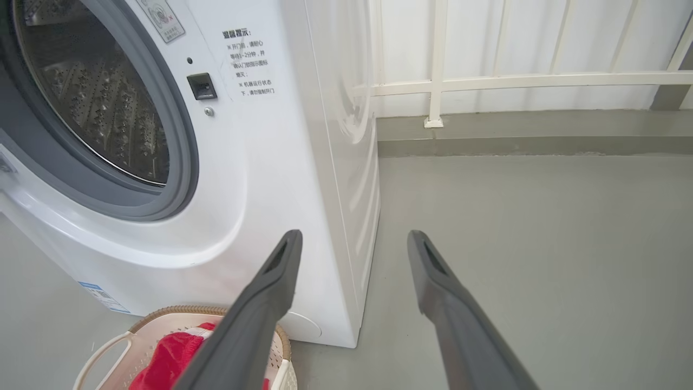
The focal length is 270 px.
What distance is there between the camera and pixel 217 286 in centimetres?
43.1

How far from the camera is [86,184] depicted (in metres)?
0.408

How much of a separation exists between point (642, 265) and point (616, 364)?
28.8cm

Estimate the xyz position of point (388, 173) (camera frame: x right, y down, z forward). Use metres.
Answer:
(0.170, -0.169, 1.044)

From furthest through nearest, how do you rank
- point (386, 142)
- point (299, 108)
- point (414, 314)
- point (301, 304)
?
point (386, 142) > point (414, 314) > point (301, 304) > point (299, 108)

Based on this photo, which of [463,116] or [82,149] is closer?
[82,149]

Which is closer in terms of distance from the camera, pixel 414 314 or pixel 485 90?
pixel 414 314

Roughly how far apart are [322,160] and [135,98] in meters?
0.660

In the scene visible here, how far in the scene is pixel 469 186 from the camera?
35.44 inches

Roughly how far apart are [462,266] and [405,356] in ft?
0.867

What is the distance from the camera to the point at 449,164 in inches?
40.46

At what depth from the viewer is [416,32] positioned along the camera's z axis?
1024 mm

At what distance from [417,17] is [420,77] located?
0.707 ft

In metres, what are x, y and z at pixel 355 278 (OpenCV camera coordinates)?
(0.019, 0.107, 0.462)

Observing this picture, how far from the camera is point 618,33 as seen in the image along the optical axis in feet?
2.961

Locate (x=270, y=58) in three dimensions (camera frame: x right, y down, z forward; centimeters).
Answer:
(-5.6, -12.0, 20.0)

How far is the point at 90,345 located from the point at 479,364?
88.2 centimetres

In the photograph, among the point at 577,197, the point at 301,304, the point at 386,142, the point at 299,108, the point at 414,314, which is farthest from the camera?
the point at 386,142

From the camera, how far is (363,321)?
1.838 feet

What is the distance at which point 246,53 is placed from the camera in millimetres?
201

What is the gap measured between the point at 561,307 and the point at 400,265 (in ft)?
1.101

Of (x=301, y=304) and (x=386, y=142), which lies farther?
(x=386, y=142)

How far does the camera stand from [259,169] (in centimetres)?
26.7
